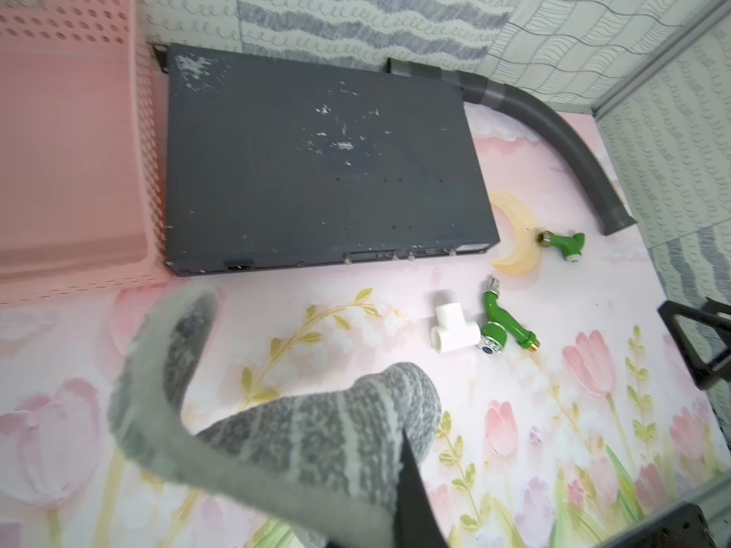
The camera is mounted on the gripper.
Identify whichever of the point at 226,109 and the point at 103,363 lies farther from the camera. point at 226,109
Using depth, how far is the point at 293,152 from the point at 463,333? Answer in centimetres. 32.5
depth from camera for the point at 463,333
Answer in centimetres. 41.2
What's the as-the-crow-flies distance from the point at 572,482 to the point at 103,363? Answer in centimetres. 61.0
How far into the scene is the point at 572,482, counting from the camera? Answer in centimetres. 42.6
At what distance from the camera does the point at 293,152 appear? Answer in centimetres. 41.8
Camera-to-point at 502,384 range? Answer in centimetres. 44.4
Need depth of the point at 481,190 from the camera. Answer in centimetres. 48.0
